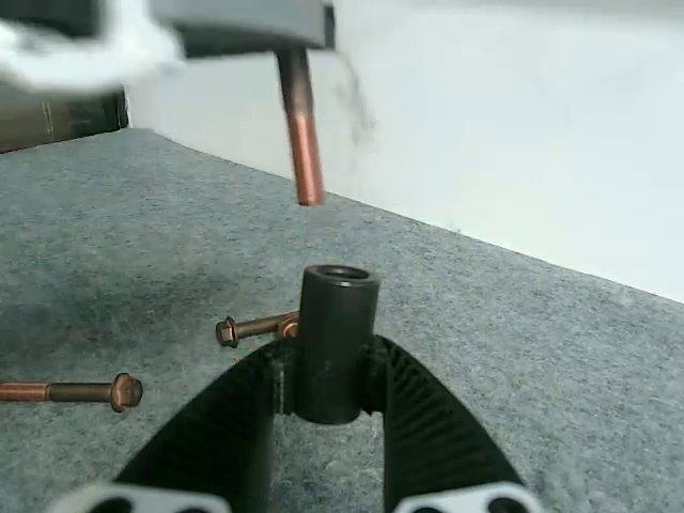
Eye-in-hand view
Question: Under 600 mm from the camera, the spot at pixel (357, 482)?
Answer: Yes

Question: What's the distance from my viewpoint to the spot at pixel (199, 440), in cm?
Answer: 8.5 cm

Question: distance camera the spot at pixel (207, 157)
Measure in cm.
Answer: 63.1 cm

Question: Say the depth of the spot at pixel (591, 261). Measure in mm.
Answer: 431 mm

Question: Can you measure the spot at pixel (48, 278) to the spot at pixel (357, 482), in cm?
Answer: 27.8 cm

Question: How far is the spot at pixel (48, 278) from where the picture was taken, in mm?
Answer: 360 mm

